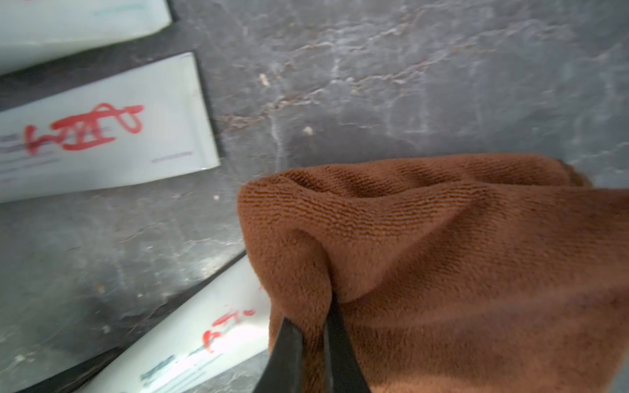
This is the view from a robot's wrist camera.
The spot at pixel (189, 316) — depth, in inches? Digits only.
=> 4.6
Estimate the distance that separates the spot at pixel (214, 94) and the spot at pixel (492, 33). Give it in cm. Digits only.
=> 12.8
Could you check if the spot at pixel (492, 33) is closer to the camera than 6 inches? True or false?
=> true
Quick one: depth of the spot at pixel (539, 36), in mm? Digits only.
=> 95
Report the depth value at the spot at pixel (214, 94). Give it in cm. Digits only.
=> 10.6
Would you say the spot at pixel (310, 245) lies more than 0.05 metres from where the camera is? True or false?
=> true
